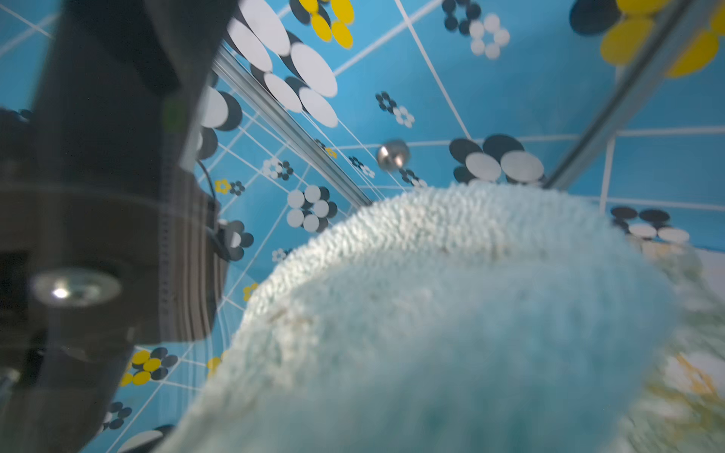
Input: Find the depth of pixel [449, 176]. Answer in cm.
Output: 45 cm
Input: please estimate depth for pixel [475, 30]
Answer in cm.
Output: 24 cm
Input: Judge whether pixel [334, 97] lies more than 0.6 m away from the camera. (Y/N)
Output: N
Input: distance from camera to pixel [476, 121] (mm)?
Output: 328 mm
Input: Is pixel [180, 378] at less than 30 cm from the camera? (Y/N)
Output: N
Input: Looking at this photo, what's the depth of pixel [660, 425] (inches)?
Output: 10 in
